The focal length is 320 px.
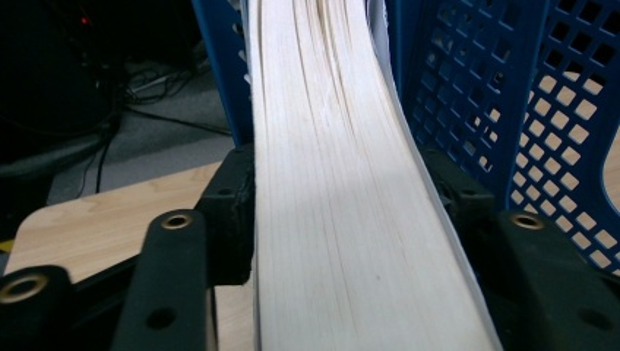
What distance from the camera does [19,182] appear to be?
1.260 metres

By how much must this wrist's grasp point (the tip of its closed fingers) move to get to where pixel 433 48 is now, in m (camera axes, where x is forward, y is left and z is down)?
(0.138, -0.091, -0.094)

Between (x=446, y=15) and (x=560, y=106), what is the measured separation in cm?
11.8

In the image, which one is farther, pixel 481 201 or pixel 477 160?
pixel 477 160

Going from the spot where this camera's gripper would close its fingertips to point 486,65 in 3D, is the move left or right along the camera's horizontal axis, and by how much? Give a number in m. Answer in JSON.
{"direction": "right", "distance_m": 0.113}

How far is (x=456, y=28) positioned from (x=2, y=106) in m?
1.579

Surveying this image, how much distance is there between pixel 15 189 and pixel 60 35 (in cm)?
62.4

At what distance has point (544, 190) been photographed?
0.923 feet

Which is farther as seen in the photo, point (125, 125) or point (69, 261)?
point (125, 125)

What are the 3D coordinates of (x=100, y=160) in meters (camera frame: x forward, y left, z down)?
(1.354, 0.902, -0.068)

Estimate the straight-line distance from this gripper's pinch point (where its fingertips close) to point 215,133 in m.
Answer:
1.385

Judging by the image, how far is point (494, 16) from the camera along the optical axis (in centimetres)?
18.7

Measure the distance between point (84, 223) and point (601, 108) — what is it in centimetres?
49.4

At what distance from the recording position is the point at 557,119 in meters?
0.429

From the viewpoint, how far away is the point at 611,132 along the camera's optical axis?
0.714 feet

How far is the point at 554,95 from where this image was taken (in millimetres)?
250

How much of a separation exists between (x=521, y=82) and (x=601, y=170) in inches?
4.63

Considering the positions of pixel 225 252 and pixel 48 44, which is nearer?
pixel 225 252

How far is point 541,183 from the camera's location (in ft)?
0.922

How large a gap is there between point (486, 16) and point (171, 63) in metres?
1.684

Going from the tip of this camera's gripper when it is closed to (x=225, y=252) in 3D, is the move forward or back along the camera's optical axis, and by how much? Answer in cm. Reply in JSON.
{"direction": "back", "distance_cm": 3.0}

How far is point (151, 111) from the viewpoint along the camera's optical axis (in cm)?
154.6

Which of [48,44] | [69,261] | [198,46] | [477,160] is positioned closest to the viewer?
[477,160]

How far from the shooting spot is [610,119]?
0.217m

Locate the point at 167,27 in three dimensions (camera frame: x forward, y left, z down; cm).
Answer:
(141.9, 64.2, -67.1)

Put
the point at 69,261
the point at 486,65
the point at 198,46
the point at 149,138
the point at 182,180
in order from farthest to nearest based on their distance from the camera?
the point at 198,46 → the point at 149,138 → the point at 182,180 → the point at 69,261 → the point at 486,65

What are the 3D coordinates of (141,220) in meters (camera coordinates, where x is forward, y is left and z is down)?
(0.361, 0.193, 0.050)
